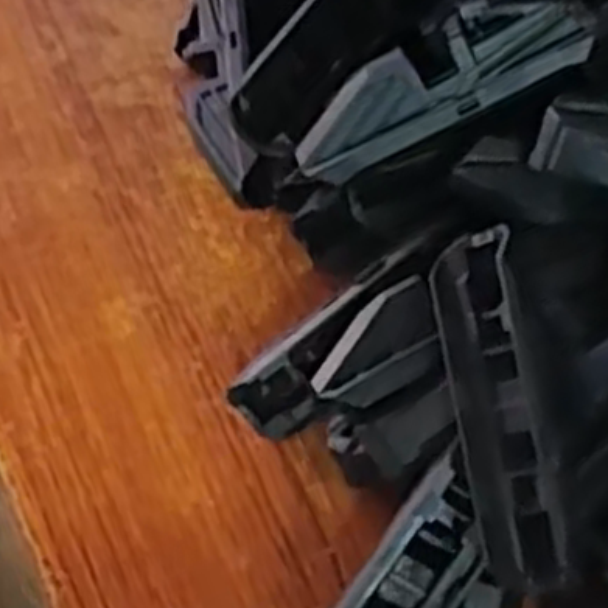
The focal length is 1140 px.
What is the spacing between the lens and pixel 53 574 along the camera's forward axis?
0.27m

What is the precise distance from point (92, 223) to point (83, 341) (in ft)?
0.11

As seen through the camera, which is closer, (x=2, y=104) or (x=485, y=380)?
(x=485, y=380)

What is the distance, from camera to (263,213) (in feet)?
0.99

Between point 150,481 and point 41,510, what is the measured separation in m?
0.03

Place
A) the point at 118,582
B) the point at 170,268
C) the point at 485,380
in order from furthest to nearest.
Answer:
the point at 170,268, the point at 118,582, the point at 485,380

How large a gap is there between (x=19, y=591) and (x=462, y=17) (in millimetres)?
259

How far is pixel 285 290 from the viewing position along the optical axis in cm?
29.7

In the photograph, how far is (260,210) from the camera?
0.30 metres

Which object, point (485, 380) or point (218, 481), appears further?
point (218, 481)

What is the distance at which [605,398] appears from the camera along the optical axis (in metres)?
0.24

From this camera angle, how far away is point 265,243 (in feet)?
0.99

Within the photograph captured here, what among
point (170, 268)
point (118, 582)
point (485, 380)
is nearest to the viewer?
point (485, 380)

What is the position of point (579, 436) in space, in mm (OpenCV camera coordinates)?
(57, 27, 231)

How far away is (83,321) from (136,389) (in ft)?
0.08

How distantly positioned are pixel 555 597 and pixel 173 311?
0.12m

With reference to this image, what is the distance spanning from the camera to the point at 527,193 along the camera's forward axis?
0.854ft

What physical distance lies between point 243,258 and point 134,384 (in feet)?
0.14

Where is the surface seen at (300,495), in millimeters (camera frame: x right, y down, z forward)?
(-1, 47, 278)

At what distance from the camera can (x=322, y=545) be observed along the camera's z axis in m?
0.27

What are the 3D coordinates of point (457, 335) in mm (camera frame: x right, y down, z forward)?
(33, 7, 240)

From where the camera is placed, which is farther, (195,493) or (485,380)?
(195,493)

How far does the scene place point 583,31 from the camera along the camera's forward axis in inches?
9.88
